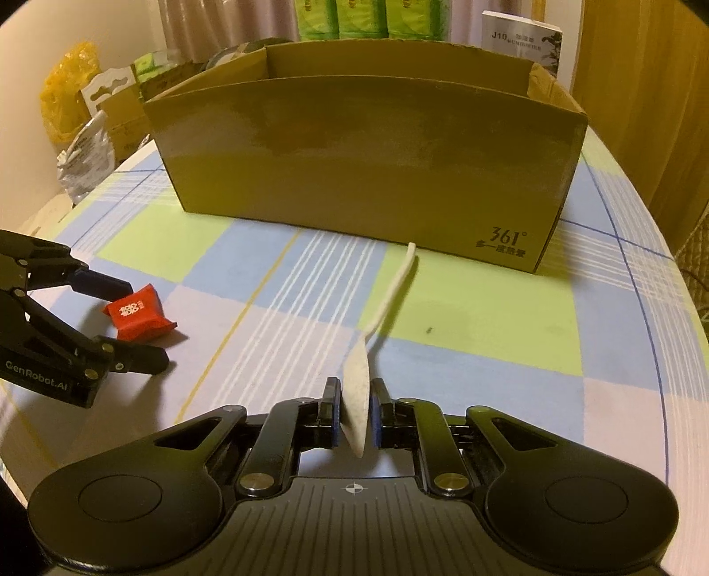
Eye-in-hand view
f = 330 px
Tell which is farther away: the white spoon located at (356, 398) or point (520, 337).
point (520, 337)
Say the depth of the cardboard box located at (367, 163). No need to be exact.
8 inches
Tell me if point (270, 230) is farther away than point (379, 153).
yep
